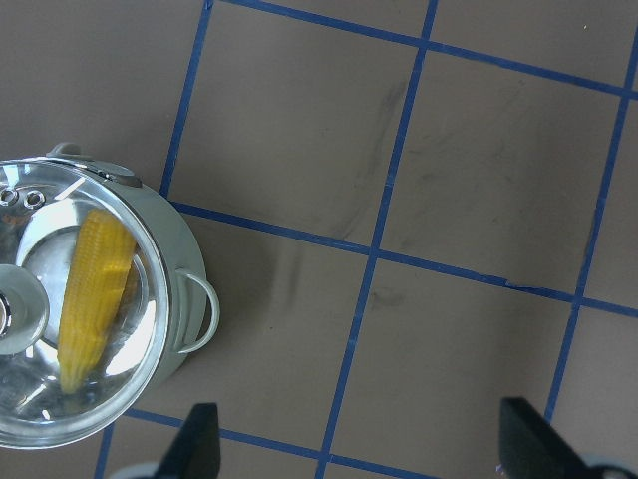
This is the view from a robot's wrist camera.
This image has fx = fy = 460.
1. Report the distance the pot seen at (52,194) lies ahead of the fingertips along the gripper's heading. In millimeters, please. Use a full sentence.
In the pointing direction, the distance still to close between the jaws and the pot seen at (52,194) is 249 mm.
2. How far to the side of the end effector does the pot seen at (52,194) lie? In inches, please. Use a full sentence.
The sideways correction needed to align the end effector with the pot seen at (52,194) is 9.7 in to the left.
